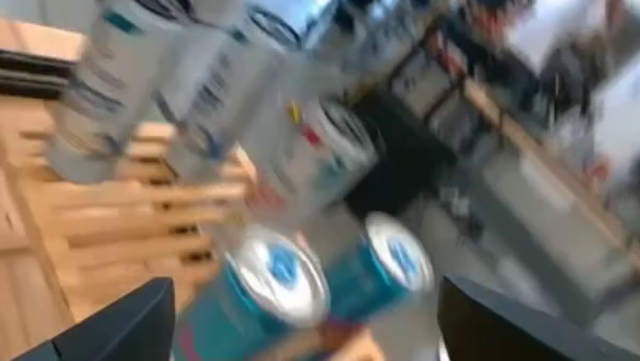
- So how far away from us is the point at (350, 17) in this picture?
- 12.8 feet
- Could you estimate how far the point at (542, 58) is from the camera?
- 9.4 feet
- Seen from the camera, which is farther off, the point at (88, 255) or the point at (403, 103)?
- the point at (403, 103)
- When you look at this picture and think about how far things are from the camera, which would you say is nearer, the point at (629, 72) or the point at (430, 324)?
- the point at (430, 324)
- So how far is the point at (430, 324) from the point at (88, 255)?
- 7.9 feet
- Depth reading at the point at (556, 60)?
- 9.3 feet
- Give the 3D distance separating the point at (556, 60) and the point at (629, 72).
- 1.9 feet
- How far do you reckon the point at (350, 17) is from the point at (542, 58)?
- 5.0 feet
